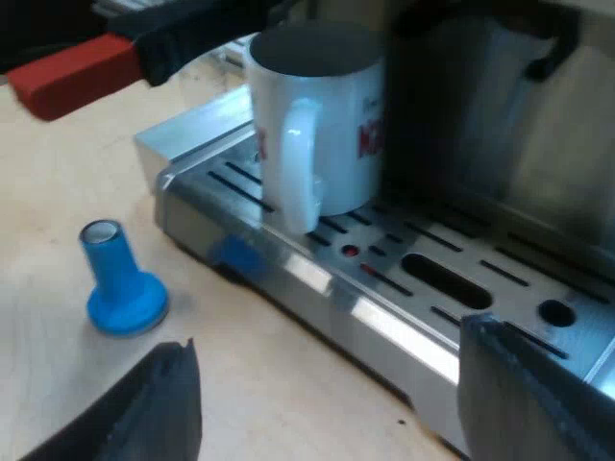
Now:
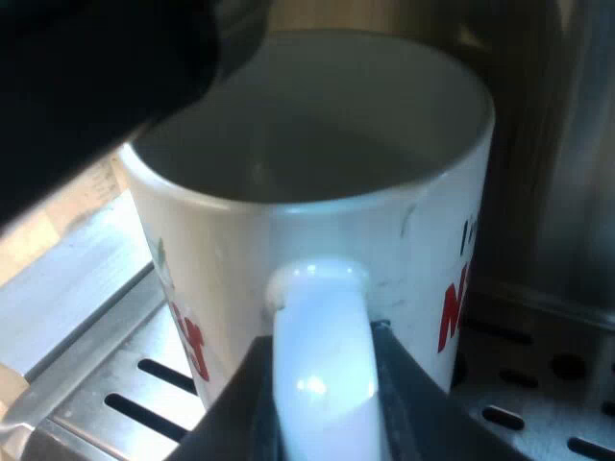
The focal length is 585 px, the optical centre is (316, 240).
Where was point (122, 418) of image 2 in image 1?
[213, 180]
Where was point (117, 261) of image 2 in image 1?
[222, 122]
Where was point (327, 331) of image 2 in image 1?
[293, 115]
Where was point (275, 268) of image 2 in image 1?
[283, 97]
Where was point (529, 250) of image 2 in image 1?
[418, 143]
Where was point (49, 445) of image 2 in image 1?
[180, 184]
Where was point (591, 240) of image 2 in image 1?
[441, 140]
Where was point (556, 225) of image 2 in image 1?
[428, 130]
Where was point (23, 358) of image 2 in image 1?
[170, 153]
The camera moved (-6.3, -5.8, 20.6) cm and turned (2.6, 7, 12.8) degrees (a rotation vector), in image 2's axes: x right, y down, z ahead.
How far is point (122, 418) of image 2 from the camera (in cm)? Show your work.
In image 1: (213, 180)
Lens distortion: small
Without the rotation = (213, 180) rotated by (-2.6, -7, -12.8) degrees = (130, 238)
Disparity in y = 238 - 418 = -180 px
Pixels from centre = 238 - 240 = -2 px
Depth = (focal length * move down - pixels from centre * move ahead) / disparity = (585 * (-5.8) - (-2) * 20.6) / (-180) = (-3393 - (-41.2)) / (-180) = -3351.8 / (-180) = 18.6 cm
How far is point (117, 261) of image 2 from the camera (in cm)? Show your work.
In image 1: (222, 122)
Lens distortion: small
Without the rotation = (222, 122) rotated by (-2.6, -7, -12.8) degrees = (127, 178)
Disparity in y = 178 - 261 = -83 px
Pixels from centre = 178 - 240 = -62 px
Depth = (focal length * move down - pixels from centre * move ahead) / disparity = (585 * (-5.8) - (-62) * 20.6) / (-83) = (-3393 - (-1277.2)) / (-83) = -2115.8 / (-83) = 25.5 cm
